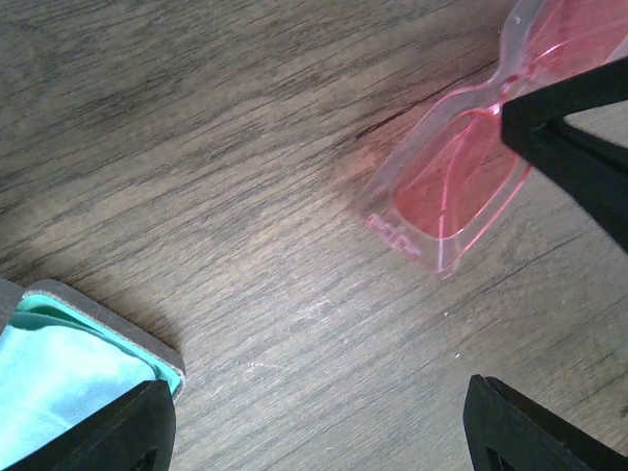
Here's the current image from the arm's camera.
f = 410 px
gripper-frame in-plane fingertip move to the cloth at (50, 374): 10.3 cm to the left, 3.6 cm down.
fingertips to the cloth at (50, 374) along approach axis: 4.9 cm.
